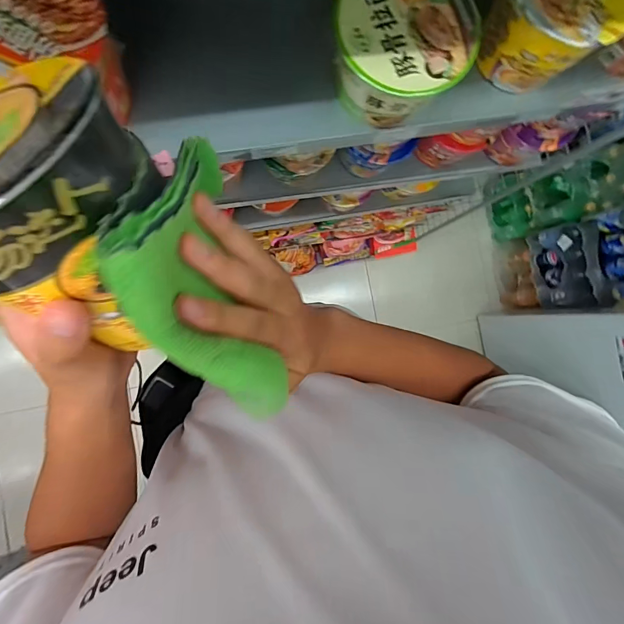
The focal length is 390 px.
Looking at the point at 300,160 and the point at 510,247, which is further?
the point at 510,247

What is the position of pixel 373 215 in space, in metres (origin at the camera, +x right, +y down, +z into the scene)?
(0.174, -0.277, 1.080)

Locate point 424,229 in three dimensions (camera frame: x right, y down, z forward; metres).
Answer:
(0.421, -0.312, 1.427)

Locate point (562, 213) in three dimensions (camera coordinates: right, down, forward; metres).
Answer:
(0.854, -0.343, 1.297)

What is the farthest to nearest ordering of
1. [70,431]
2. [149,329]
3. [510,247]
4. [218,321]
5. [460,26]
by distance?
[510,247] > [460,26] > [70,431] > [218,321] > [149,329]

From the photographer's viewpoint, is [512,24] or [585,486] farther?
[512,24]

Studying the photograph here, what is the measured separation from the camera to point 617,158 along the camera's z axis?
1.200m

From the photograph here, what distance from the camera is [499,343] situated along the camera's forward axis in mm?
1518

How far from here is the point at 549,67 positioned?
401 millimetres

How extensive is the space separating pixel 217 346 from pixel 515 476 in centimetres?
18.2

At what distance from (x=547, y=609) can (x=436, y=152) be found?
641mm

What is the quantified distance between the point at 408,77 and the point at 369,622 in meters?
0.402

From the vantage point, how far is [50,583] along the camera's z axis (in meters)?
0.300

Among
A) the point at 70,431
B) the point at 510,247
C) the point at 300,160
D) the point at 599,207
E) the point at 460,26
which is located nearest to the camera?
the point at 70,431

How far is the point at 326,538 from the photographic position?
20.9cm

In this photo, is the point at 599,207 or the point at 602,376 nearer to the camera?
the point at 602,376

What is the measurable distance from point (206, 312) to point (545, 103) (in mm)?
483

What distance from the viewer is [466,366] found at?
0.417 m

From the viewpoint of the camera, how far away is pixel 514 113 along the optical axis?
18.11 inches

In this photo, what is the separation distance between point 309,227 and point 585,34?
0.774 m

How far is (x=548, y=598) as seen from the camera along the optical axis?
177 millimetres

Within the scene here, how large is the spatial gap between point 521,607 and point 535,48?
1.578ft

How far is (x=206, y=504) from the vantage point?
25.6 cm
